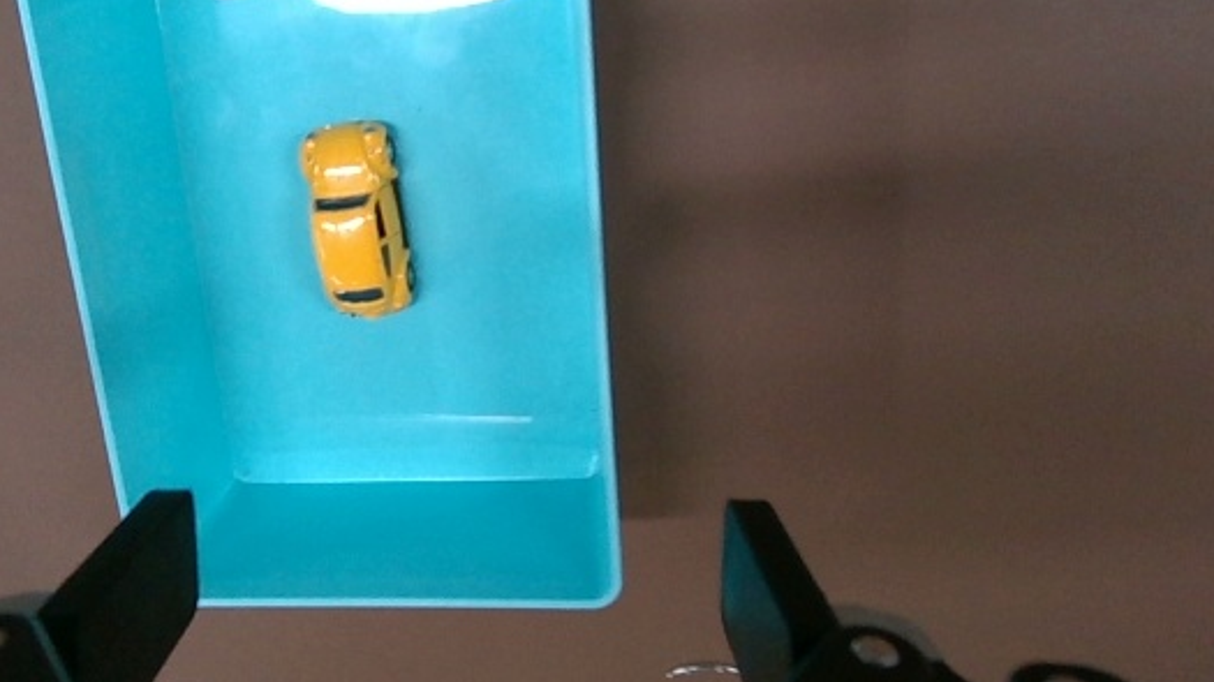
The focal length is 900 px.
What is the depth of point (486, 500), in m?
0.499
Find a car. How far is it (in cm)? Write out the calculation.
Position in the image: (364, 264)
Edges: (341, 122), (372, 316)
Size in pixels = sqrt((372 - 341)^2 + (316 - 122)^2) = 196 px
Actual size: about 10.3 cm
Distance = focal length * actual size / size in pixels = 900 * 10.3 / 196 = 47.3 cm
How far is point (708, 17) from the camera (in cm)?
44.9
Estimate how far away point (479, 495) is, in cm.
50.2
